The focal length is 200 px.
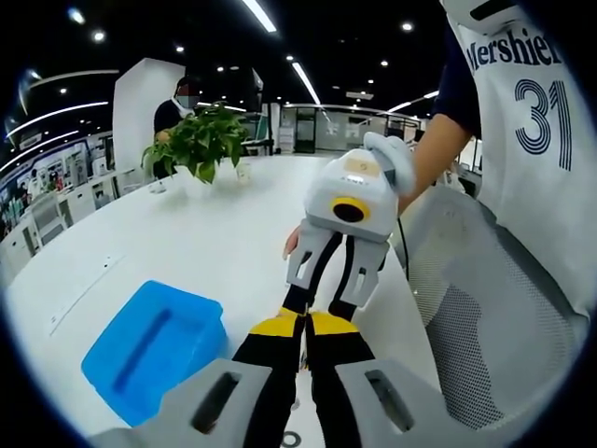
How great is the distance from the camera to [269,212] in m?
0.538

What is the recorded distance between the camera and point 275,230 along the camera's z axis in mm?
442

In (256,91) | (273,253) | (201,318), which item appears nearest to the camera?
(201,318)

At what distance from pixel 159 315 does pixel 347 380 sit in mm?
265

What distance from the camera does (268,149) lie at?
1866mm

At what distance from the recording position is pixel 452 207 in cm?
27.5

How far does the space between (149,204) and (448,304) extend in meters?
0.902

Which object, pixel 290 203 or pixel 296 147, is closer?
pixel 290 203

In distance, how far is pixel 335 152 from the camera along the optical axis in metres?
5.568

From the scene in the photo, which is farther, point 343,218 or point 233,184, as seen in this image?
point 233,184

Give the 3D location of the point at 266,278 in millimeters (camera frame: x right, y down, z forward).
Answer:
(-56, 82, 296)

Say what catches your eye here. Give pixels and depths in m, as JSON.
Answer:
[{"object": "potted plant", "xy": [201, 140], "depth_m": 0.491}]

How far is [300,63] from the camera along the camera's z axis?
3.101 meters

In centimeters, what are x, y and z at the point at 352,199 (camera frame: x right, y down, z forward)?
(3.4, -1.8, 13.0)

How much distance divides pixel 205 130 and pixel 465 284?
723mm

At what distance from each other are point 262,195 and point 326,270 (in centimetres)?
43.3

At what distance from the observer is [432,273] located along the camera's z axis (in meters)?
0.281

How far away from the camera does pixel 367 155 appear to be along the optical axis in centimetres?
14.1
